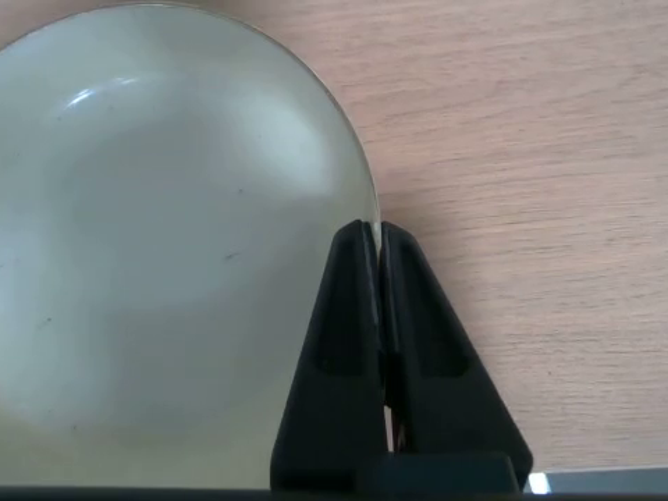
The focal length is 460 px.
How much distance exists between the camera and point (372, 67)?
0.17 metres

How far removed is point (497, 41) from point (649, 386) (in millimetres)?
124

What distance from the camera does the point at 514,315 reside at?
0.456 feet

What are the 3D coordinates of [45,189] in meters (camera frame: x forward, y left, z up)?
(0.166, 0.105, 0.022)

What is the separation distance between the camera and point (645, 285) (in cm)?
13.7

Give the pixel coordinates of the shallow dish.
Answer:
[132,237]

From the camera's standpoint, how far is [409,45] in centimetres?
16.6

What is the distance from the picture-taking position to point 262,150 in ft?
0.51

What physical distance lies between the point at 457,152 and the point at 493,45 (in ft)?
0.15

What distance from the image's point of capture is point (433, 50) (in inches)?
6.46

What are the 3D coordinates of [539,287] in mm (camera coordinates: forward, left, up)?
(140, -64, -11)

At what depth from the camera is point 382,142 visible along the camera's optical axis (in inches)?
6.19

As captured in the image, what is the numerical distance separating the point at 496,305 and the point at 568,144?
0.06 meters

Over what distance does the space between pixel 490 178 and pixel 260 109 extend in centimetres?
8.1

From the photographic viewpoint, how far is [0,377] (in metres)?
0.16
